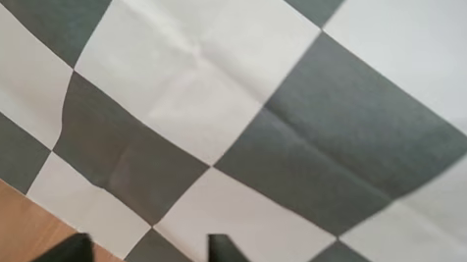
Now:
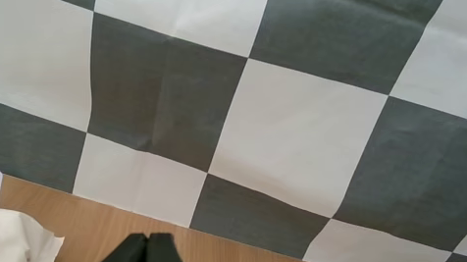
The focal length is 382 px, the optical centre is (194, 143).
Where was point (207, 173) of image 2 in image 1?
[151, 227]
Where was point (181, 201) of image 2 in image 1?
[122, 237]
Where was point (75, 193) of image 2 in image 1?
[28, 196]
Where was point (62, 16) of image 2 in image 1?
[44, 57]
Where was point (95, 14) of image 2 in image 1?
[74, 72]
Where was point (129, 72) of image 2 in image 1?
[98, 129]
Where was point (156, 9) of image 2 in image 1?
[135, 92]
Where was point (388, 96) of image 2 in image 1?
[336, 238]
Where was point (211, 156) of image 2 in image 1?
[158, 219]
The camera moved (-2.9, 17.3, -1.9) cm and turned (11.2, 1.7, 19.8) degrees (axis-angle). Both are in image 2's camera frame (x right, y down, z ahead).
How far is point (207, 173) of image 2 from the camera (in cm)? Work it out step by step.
Match in image 1: (151, 227)
Lens distortion: small
With the camera's turn undone = (151, 227) rotated by (-11.2, -1.7, -19.8) degrees = (183, 321)
Parallax in y = 321 - 173 = 148 px
Pixels from centre = 321 - 143 = 178 px
Depth = (focal length · move down - pixels from centre · move ahead) / parallax = (382 · 17.3 - 178 · (-1.9)) / 148 = (6608.6 - (-338.2)) / 148 = 6946.8 / 148 = 46.9 cm
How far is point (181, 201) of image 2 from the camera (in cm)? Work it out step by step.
Match in image 1: (122, 237)
Lens distortion: small
With the camera's turn undone = (122, 237) rotated by (-11.2, -1.7, -19.8) degrees = (157, 344)
Parallax in y = 344 - 201 = 143 px
Pixels from centre = 344 - 143 = 201 px
Depth = (focal length · move down - pixels from centre · move ahead) / parallax = (382 · 17.3 - 201 · (-1.9)) / 143 = (6608.6 - (-381.9)) / 143 = 6990.5 / 143 = 48.9 cm
